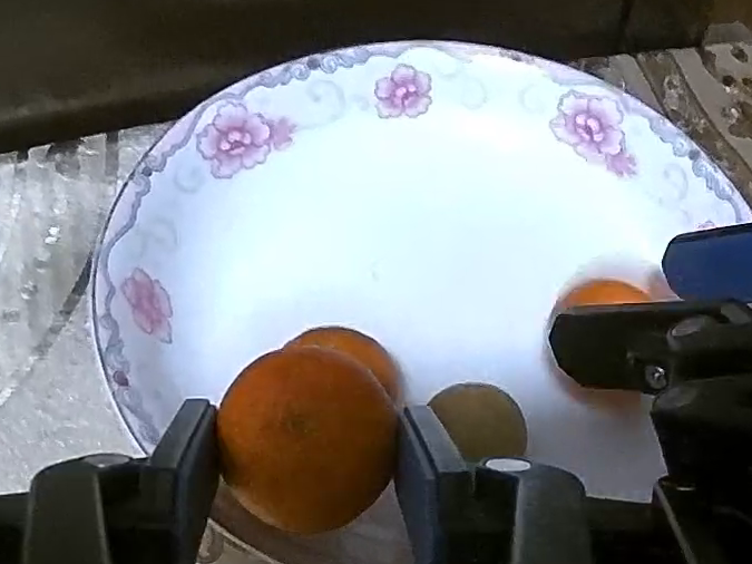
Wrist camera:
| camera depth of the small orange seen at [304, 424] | 14 cm. |
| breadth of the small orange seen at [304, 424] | 3 cm. |
